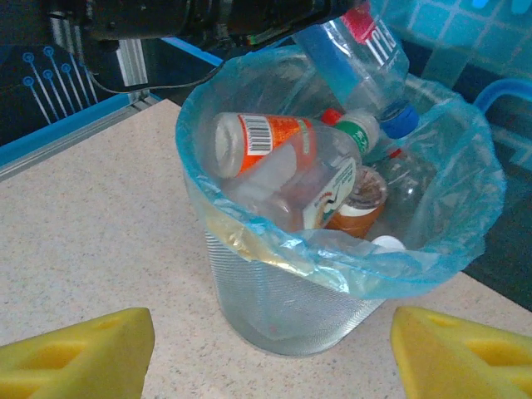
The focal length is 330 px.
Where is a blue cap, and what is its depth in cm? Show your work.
Position in the image: (401, 125)
Opposite edges: (386, 133), (416, 113)
Apparent size = √((416 − 386)² + (133 − 113)²) = 36 px
Physical size ≈ 3.0 cm
Depth = focal length × physical size / apparent size = 330 × 3.0 / 36 = 27.5 cm
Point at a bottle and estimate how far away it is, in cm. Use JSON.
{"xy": [353, 50], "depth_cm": 25.9}
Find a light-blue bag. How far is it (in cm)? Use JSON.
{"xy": [272, 81], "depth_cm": 33.4}
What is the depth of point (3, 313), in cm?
41.6
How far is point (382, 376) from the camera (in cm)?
41.3
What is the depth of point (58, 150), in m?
0.632
